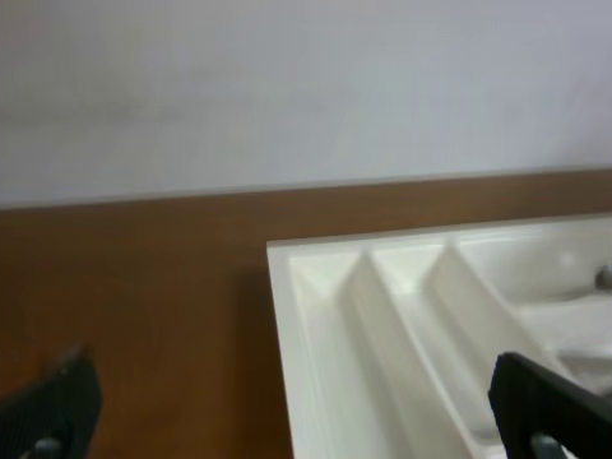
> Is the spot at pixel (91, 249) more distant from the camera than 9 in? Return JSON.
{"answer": true}
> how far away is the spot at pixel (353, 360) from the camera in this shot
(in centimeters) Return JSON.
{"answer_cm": 33.5}
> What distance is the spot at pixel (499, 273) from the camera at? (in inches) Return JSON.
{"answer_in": 16.4}
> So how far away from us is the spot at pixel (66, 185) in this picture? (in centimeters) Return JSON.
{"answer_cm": 58.5}
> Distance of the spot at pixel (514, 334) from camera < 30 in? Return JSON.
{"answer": true}
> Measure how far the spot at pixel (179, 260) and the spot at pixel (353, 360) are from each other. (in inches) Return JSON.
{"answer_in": 9.0}
